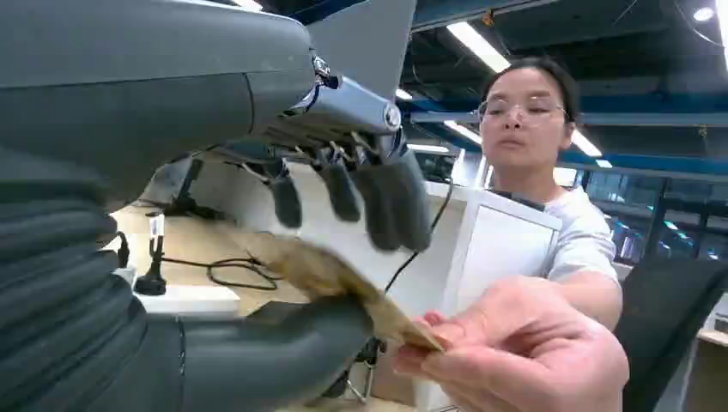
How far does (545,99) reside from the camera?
2.113ft
